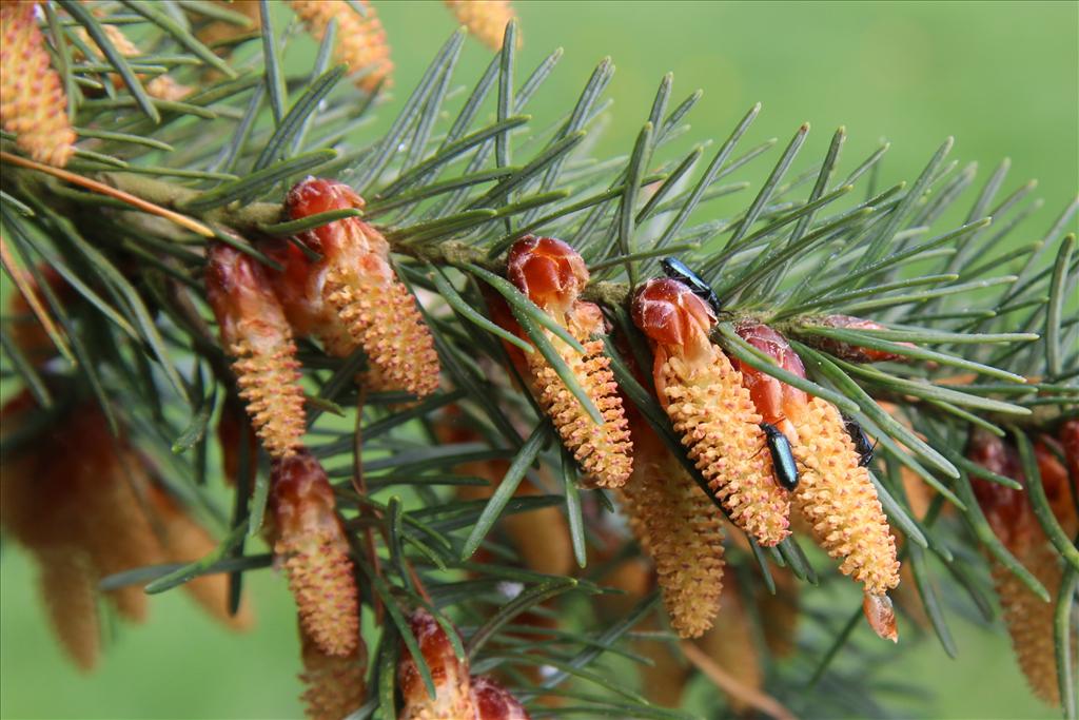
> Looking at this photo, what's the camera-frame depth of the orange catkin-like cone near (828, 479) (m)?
0.127 m
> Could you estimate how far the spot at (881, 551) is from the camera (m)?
0.127 m
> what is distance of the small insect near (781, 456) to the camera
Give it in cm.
12.6 cm
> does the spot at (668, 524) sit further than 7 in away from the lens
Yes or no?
no
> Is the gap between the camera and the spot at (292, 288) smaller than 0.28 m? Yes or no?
yes
